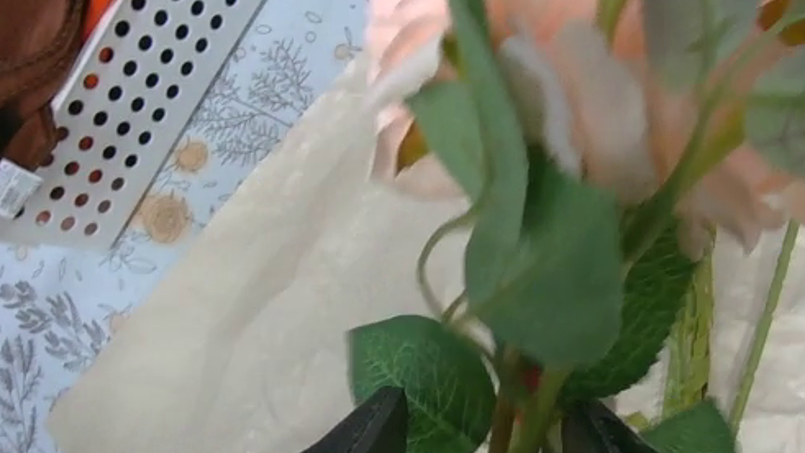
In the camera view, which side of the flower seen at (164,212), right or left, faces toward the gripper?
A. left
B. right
B
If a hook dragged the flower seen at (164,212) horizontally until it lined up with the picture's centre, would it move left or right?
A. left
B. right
B
